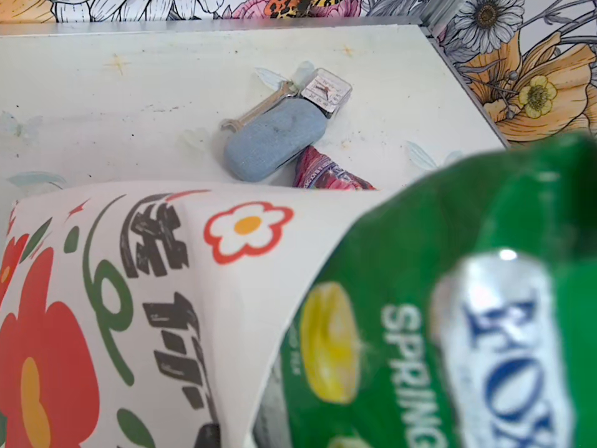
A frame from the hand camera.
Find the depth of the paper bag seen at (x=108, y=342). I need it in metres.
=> 0.115 metres
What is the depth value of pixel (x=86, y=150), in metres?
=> 0.423 metres
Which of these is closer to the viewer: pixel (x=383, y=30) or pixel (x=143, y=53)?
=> pixel (x=143, y=53)
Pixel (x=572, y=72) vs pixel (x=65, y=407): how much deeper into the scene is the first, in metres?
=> 0.622 metres
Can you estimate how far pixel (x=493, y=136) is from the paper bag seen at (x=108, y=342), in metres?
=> 0.760 metres
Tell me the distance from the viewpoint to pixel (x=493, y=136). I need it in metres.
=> 0.759 metres
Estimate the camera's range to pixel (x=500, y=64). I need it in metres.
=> 0.827 metres
